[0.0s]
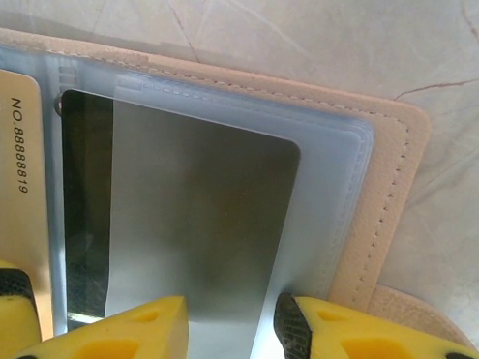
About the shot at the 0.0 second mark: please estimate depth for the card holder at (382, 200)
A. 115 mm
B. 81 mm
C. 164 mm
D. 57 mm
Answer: B.
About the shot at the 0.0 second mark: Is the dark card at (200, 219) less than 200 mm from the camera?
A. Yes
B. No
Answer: A.
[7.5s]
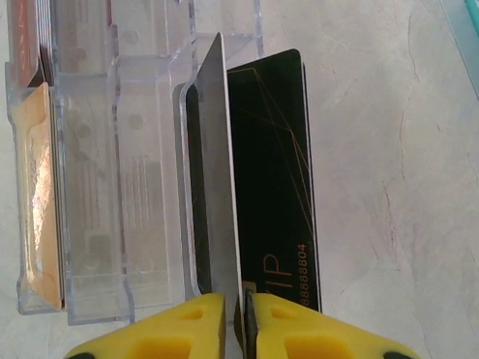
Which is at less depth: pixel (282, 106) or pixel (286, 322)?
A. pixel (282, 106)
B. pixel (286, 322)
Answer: B.
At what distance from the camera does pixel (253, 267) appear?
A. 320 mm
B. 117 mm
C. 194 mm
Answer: B.
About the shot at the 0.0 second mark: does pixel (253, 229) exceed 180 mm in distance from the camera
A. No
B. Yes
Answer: A.
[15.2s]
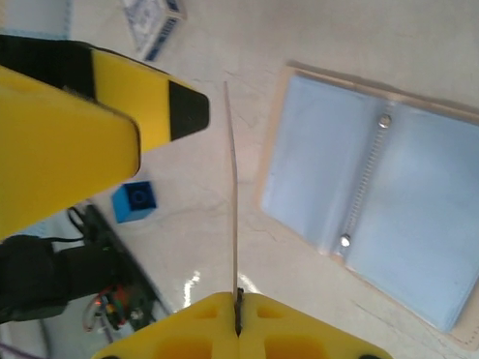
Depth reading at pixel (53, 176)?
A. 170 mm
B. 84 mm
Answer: B.
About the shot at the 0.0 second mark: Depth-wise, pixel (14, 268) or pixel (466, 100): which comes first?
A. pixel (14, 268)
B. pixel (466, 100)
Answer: B.
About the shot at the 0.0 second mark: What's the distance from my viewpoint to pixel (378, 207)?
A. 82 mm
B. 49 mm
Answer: A.
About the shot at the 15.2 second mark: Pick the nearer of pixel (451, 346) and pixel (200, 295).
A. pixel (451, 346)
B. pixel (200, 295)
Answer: A.
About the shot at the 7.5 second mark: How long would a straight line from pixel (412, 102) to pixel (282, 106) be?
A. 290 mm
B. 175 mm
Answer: B.
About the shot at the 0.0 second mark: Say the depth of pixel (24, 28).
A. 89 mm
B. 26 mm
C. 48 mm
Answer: A.
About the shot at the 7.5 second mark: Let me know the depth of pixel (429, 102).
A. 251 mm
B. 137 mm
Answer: A.
